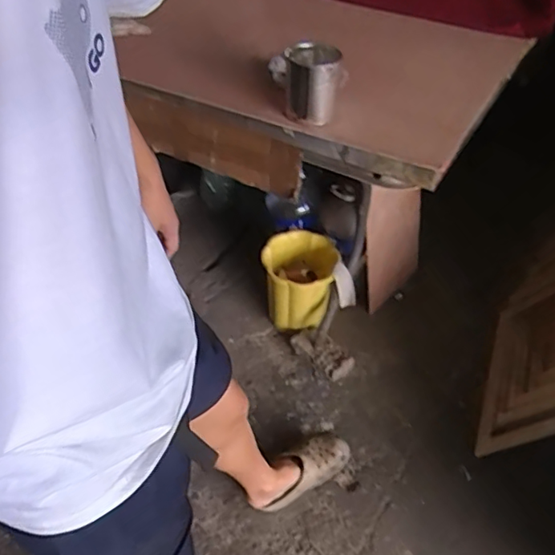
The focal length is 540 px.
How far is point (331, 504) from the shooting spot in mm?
1257

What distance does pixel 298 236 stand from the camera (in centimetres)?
155.6

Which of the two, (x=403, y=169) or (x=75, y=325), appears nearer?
(x=75, y=325)

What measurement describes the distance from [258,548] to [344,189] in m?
0.905

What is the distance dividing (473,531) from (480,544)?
29 millimetres

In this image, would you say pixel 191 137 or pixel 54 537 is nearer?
pixel 54 537

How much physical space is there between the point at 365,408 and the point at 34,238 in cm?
124.3

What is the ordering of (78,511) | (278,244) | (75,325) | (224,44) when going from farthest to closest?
(278,244)
(224,44)
(78,511)
(75,325)

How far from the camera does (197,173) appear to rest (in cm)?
194.5

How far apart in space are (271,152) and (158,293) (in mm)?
656

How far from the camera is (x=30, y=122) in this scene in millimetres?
291

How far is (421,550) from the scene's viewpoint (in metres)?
1.184

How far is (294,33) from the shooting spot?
4.476 feet

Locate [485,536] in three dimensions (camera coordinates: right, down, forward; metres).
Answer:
(0.455, 0.565, 1.187)

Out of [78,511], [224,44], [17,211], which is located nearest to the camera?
[17,211]

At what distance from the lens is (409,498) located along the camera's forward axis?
126.3 centimetres

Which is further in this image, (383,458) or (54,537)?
(383,458)

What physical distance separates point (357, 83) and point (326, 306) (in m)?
0.615

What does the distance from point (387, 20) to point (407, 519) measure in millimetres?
1226

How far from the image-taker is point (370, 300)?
1.665 meters

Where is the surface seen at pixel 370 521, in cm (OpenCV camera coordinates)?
(21.2, 55.3, 123.0)

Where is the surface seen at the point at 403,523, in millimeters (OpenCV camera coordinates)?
(283, 555, 1225)

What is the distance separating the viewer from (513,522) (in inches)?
47.12
